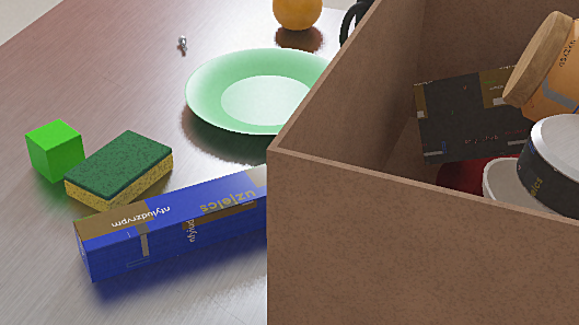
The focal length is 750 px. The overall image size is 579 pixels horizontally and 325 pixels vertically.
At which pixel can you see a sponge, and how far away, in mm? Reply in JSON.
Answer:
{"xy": [118, 171], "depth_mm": 728}

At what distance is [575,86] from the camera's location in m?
0.537

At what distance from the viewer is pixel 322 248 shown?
18.04 inches

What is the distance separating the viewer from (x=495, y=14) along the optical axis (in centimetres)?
75.3

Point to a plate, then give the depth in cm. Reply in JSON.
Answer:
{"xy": [253, 88], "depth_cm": 89.9}

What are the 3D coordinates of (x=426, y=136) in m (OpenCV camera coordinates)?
(0.126, -0.024, 0.706)

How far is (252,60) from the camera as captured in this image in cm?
93.3

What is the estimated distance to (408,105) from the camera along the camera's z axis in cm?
82.8

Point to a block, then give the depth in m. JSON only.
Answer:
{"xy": [55, 149], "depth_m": 0.734}

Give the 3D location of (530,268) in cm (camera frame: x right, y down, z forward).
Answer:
(12.7, 5.6, 40.8)

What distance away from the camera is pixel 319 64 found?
0.920 m

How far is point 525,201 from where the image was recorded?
60.6 cm

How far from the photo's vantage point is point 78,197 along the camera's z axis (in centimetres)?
72.5

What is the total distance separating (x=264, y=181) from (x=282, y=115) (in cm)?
16.9

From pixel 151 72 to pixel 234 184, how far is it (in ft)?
0.988

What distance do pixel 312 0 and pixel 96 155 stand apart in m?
0.390
